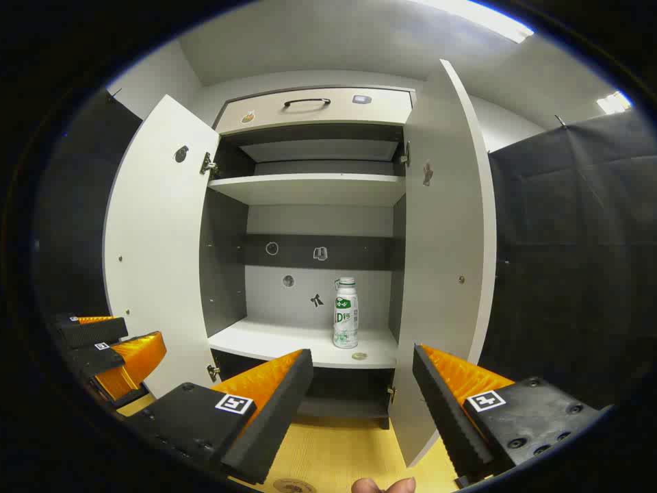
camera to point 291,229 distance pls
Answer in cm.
72.3 centimetres

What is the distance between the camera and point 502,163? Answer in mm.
863 millimetres

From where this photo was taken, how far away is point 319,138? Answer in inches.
20.8 inches

